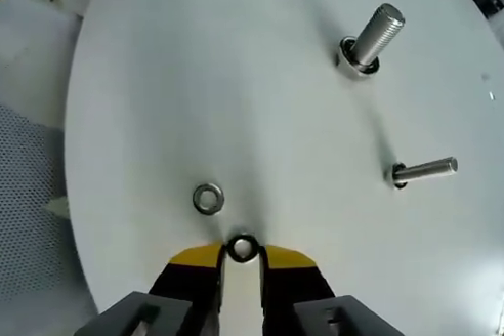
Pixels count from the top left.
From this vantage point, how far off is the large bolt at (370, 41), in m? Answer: 0.106 m
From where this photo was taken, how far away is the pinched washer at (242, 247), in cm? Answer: 12.1 cm
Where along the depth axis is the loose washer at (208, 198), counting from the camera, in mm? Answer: 128 mm
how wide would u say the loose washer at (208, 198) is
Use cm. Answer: 1.9 cm
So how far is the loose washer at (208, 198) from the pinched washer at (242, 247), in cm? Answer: 3.6 cm
